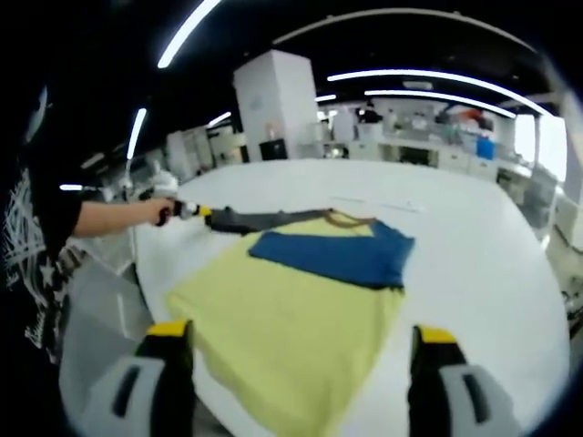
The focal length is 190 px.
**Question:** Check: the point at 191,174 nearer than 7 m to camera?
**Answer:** yep

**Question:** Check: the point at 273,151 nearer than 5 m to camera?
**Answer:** yep

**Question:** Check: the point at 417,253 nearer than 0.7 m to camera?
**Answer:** yep

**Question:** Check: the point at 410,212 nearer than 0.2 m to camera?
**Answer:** nope

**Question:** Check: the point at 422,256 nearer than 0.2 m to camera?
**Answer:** nope

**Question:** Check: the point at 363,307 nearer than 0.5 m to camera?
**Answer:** yep

